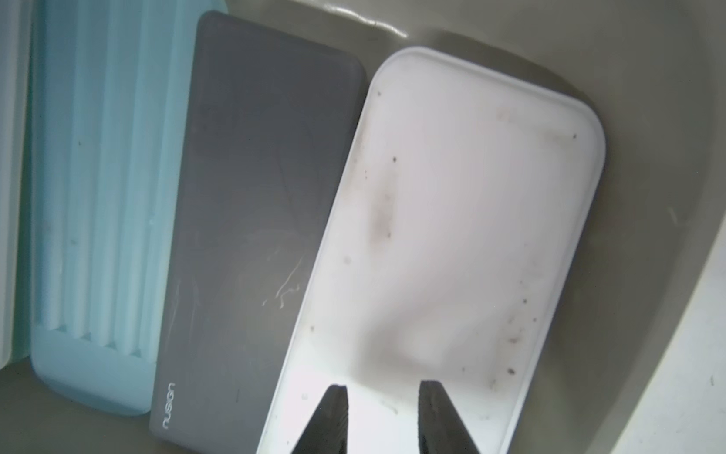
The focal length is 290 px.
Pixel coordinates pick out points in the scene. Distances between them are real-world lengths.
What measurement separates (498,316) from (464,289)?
1.5 cm

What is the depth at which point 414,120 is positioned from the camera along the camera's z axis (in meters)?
0.099

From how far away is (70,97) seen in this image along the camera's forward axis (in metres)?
0.128

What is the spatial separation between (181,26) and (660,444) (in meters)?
0.300

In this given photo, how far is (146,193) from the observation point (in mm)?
135

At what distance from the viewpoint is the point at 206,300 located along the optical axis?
0.129m

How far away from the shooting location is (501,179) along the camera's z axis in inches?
3.91

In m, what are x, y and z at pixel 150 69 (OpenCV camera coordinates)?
(-0.092, -0.064, 0.124)

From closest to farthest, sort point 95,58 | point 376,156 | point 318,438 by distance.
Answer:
point 318,438 < point 376,156 < point 95,58

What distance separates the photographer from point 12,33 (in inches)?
4.54

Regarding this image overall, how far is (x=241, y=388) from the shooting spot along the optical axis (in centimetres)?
13.6

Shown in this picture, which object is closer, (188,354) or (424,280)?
(424,280)

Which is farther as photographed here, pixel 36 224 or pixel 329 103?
pixel 36 224

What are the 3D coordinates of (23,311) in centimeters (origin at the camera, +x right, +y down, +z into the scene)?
(-17.4, 4.0, 14.7)

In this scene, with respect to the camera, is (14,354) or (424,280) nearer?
(424,280)

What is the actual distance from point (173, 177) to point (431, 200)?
117 mm

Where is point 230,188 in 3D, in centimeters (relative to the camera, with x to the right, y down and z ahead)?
(-5.5, -1.5, 12.1)

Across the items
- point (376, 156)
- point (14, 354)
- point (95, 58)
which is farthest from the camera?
point (14, 354)

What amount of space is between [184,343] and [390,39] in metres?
0.156

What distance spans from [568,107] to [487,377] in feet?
0.293

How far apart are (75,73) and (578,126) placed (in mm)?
200

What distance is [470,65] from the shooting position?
95 millimetres

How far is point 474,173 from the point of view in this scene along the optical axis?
10.0cm
